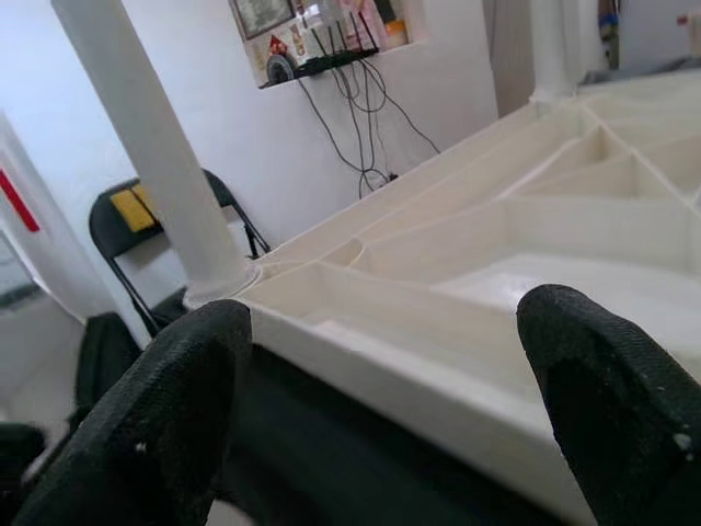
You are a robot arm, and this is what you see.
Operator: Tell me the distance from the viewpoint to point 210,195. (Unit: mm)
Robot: 313 millimeters.
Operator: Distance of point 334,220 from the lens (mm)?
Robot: 351 millimeters.
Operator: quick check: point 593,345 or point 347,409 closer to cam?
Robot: Point 593,345.
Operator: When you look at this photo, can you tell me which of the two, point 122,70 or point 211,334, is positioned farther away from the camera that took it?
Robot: Point 122,70.
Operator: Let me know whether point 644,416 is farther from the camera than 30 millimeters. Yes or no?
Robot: Yes.
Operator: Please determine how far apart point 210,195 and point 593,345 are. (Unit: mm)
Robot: 282 millimeters.
